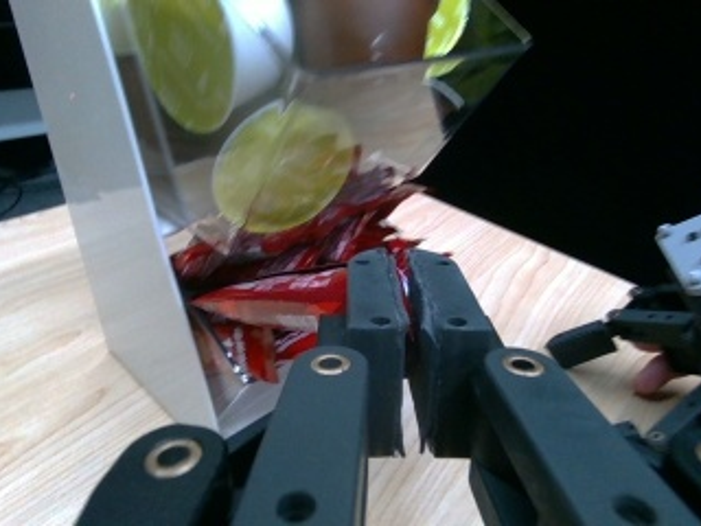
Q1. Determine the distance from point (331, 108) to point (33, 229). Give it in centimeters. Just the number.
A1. 37.6

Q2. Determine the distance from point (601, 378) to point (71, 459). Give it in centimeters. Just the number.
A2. 32.1

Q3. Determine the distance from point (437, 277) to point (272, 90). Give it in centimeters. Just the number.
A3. 7.4

